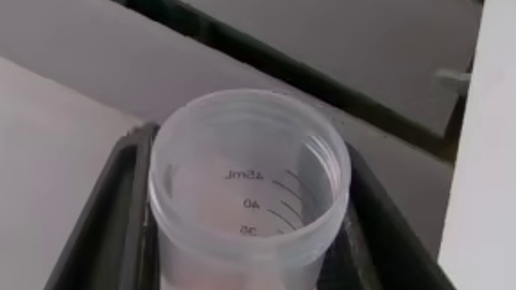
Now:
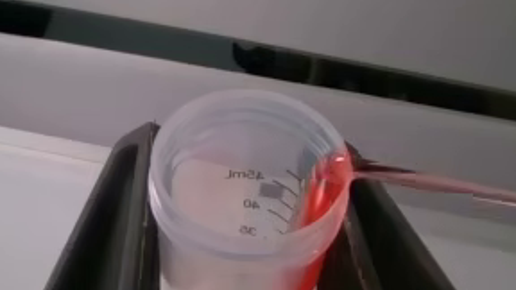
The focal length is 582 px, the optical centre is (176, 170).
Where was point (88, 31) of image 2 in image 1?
out of view
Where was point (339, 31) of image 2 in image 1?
[236, 0]
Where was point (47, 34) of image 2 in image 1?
out of view
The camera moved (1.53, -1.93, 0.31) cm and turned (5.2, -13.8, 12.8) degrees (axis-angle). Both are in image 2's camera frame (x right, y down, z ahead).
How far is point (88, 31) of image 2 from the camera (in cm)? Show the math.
Same point in image 1: out of view, so can't triangulate
Depth ~ 167.3 cm
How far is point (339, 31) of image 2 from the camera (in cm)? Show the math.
Same point in image 1: (236, 0)
Lens distortion: small
Corrected for the turn = (236, 0) rotated by (-5.2, 13.8, -12.8) degrees = (344, 24)
Parallax in y = 24 - 31 = -7 px, too small to triangulate
Depth ~ 151.1 cm
